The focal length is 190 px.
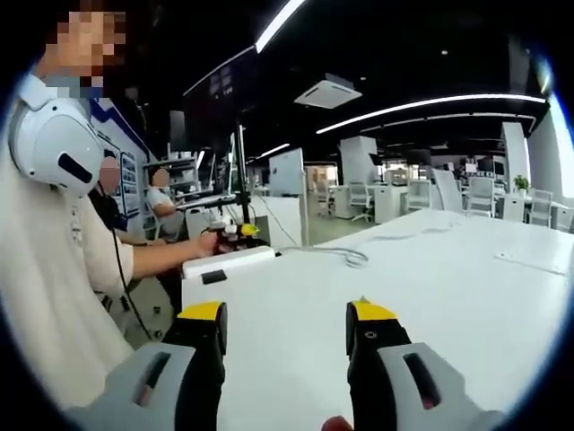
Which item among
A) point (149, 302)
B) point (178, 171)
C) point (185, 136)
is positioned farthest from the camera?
point (178, 171)

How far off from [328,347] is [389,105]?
14.745 feet

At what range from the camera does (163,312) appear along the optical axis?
1.24 m

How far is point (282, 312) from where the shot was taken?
0.24m

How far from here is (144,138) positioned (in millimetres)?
3505

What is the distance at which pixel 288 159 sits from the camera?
8.355ft

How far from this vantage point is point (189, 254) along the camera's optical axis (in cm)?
43.7

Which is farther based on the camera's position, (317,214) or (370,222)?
(317,214)

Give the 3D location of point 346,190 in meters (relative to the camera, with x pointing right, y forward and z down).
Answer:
(1.342, 4.022, -0.613)

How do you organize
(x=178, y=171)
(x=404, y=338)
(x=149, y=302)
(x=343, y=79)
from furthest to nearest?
(x=178, y=171), (x=343, y=79), (x=149, y=302), (x=404, y=338)

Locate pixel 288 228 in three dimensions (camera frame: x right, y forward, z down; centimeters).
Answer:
(2.4, 206.7, 11.0)

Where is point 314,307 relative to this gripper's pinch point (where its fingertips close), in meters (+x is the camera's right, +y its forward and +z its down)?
(0.029, 0.120, 0.072)

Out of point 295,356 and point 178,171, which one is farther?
point 178,171

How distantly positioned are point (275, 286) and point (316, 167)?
4.97 metres

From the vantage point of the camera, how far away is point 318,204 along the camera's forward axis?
509.4 cm

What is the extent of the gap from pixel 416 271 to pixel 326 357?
25.7 cm

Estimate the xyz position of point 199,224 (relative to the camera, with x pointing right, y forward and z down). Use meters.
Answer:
(-0.790, 1.601, 0.059)

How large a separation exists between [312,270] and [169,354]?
1.094ft

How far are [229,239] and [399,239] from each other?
1.596 ft

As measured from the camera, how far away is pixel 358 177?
494.9 cm

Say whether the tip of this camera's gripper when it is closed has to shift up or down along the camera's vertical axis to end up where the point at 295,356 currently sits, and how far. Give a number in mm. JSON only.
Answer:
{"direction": "down", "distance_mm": 90}

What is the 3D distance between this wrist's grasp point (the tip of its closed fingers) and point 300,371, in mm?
94

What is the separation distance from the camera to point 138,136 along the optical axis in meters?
3.08

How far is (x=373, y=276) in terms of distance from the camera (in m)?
0.31

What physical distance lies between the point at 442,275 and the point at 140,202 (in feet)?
15.34

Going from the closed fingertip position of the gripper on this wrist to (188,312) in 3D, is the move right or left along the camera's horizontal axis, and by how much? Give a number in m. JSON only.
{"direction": "left", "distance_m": 0.066}

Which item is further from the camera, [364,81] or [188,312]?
[364,81]
